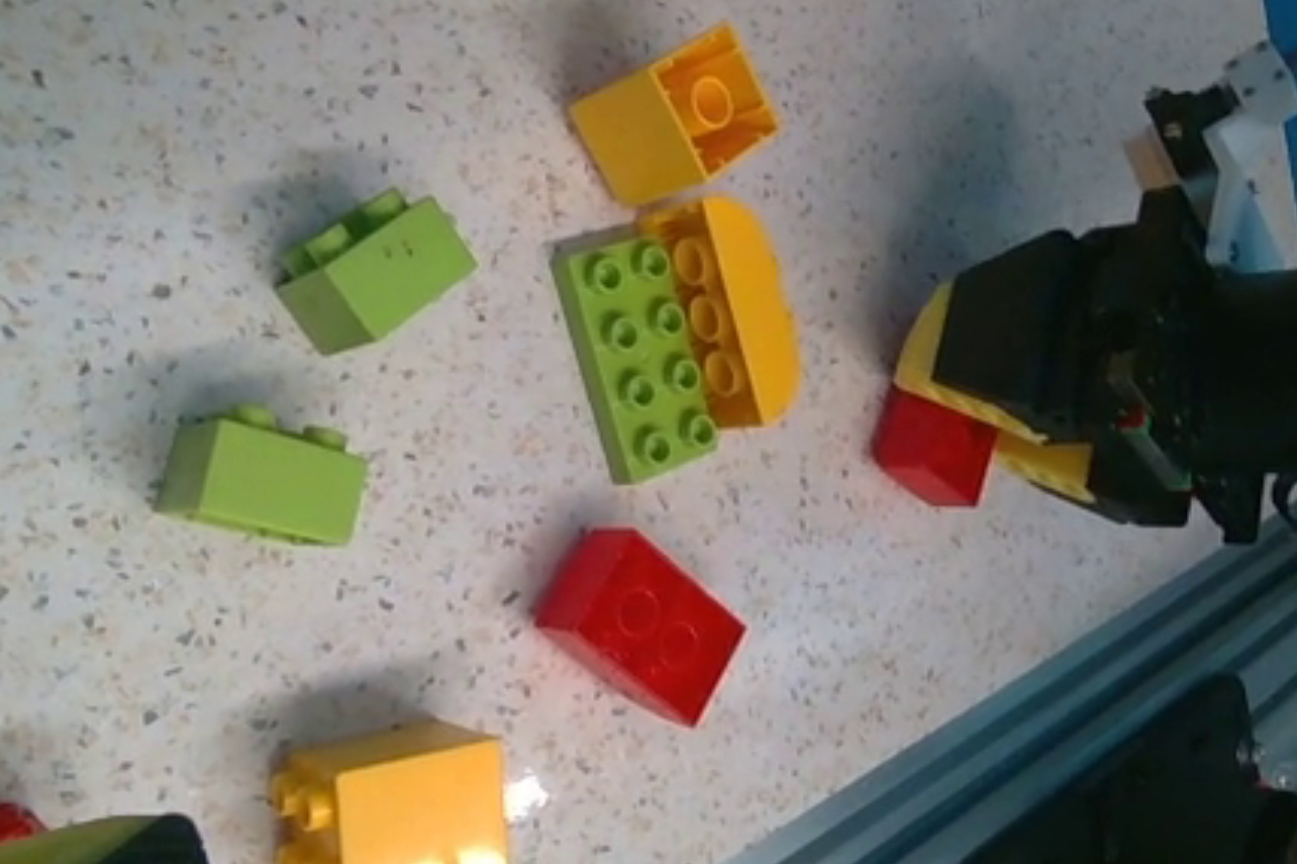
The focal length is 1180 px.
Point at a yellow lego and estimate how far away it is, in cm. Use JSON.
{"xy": [395, 813], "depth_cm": 25.0}
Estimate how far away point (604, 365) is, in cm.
31.5
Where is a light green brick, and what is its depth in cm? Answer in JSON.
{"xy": [246, 474], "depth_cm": 23.4}
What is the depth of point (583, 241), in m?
0.323
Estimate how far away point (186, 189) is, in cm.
25.8
